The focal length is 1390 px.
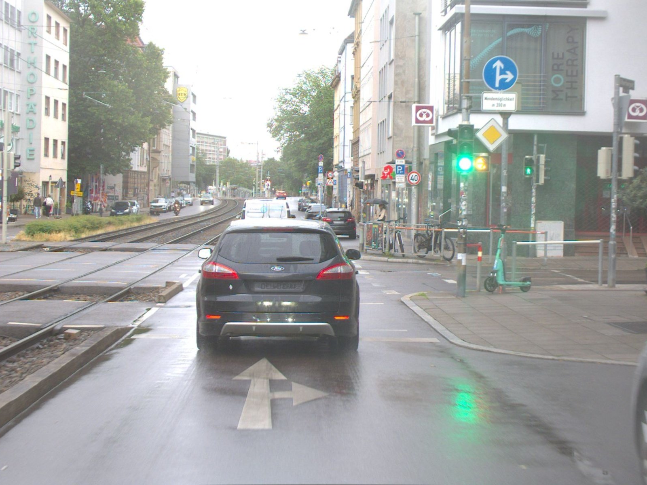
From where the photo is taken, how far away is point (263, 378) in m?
12.9

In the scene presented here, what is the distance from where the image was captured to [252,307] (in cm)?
1407

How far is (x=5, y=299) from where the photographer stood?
2298 centimetres

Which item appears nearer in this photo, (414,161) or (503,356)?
(503,356)

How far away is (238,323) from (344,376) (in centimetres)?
121

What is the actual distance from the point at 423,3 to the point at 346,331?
4632cm

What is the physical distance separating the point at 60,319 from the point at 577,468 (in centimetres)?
1165

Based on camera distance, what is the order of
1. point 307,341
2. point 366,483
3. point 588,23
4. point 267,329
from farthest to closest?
1. point 588,23
2. point 307,341
3. point 267,329
4. point 366,483

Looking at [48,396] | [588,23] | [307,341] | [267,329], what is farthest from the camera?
[588,23]

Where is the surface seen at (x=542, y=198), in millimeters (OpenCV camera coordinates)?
(6631, -1320, 42135)

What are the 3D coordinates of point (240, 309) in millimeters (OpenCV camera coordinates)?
(-857, 688, 14260)

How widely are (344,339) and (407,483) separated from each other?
21.2 ft

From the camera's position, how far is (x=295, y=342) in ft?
46.4

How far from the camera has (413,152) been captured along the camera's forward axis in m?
59.1

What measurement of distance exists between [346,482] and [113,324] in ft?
36.0

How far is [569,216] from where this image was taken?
1661 inches

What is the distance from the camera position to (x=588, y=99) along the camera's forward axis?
1630 inches

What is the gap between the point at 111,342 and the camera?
598 inches

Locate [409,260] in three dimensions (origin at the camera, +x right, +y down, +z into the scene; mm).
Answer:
(2575, 545, 41811)

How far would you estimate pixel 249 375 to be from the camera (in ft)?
45.9

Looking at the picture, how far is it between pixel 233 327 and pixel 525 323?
5.90 m

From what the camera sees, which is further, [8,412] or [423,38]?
[423,38]

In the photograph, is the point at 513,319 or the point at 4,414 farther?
the point at 513,319
